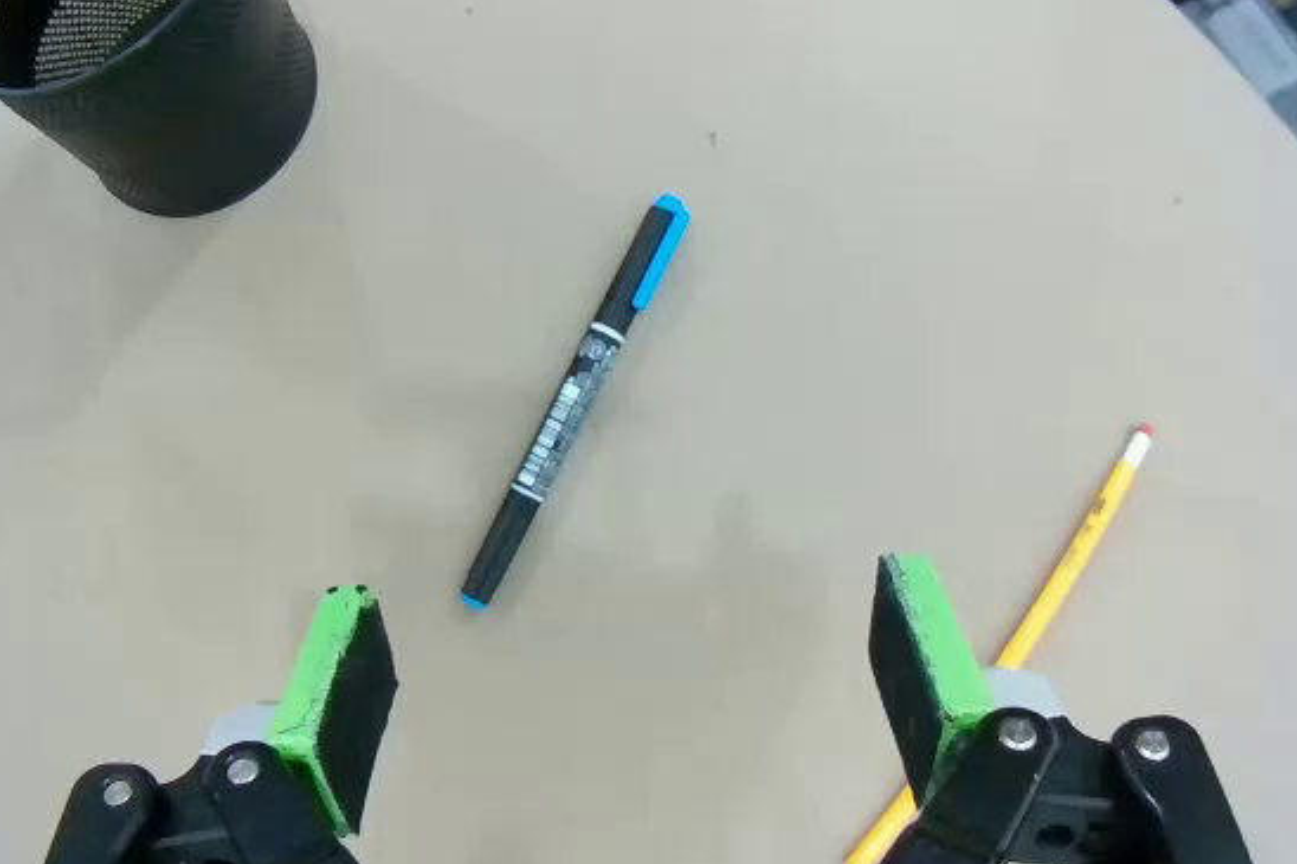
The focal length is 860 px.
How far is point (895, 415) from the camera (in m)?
0.264
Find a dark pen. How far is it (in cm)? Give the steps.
Position in the image: (573, 403)
Endpoints: (467, 605), (678, 200)
Apparent span = √((678 − 467)² + (605 − 200)²) = 457 px
True span ≈ 13.2 cm
Distance = focal length × true span / apparent span = 860 × 13.2 / 457 = 24.8 cm
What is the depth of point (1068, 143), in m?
0.285
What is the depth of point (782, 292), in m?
0.262
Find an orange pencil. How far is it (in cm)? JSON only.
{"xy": [1018, 637], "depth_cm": 26.0}
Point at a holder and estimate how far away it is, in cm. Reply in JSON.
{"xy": [126, 8], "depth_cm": 21.6}
